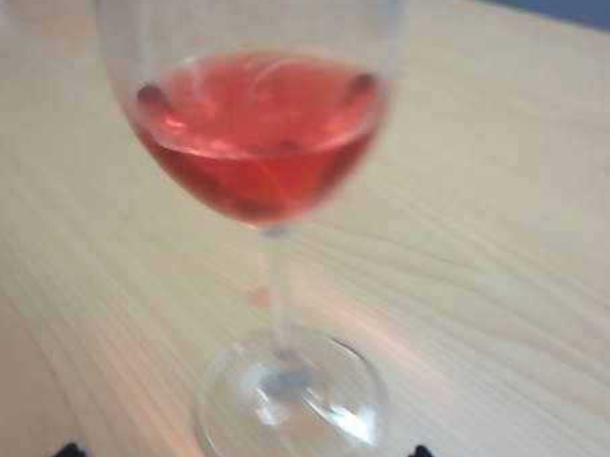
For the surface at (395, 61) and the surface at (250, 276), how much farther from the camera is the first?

Depth difference is 218 millimeters.

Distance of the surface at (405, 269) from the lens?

Somewhere near 307 millimeters.

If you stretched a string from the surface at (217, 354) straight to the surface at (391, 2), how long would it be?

About 495 millimeters, straight-line.

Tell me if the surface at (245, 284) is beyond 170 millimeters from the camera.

yes

